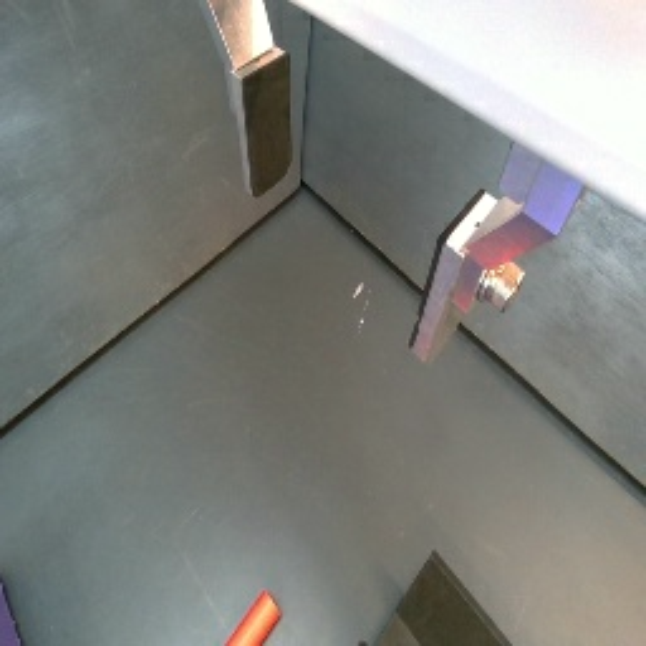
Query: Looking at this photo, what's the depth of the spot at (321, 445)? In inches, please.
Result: 12.0
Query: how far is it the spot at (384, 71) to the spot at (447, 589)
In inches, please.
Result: 13.5
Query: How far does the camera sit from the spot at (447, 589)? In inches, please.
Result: 8.9
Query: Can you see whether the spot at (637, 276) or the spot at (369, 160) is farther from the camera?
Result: spot at (369, 160)
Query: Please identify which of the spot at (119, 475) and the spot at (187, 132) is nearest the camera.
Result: spot at (119, 475)
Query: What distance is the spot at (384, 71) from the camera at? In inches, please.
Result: 15.3
